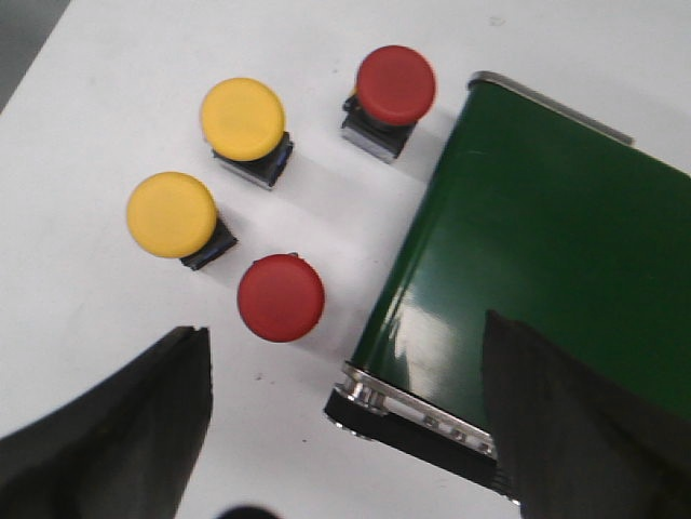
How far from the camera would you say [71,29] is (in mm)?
316

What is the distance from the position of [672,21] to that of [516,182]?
19.5 centimetres

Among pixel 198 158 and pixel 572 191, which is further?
pixel 198 158

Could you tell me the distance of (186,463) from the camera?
104 mm

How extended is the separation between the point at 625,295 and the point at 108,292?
26.9 cm

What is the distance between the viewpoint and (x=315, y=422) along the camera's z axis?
0.300 meters

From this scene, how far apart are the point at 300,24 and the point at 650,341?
0.846 ft

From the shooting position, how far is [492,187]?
250mm

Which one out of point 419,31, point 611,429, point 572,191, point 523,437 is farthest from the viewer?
point 419,31

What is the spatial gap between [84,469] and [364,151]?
26.7 centimetres

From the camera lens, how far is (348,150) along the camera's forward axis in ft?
1.042

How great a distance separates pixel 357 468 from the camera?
0.299 m

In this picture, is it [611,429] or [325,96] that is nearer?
[611,429]

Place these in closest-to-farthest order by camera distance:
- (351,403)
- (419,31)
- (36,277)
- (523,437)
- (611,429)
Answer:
(611,429) < (523,437) < (351,403) < (36,277) < (419,31)

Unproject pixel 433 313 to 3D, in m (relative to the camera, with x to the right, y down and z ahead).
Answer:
(0.040, 0.035, 0.241)

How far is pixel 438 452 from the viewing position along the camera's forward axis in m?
0.243

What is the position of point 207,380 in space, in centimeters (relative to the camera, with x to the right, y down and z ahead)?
(-3.1, 3.2, 11.9)

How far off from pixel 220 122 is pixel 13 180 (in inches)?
5.87

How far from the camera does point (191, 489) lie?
0.291 metres

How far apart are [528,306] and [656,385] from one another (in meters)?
0.069

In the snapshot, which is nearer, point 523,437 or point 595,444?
point 595,444

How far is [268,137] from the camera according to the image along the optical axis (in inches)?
9.41

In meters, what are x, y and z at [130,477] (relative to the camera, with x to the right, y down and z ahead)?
(-0.032, 0.036, 0.079)
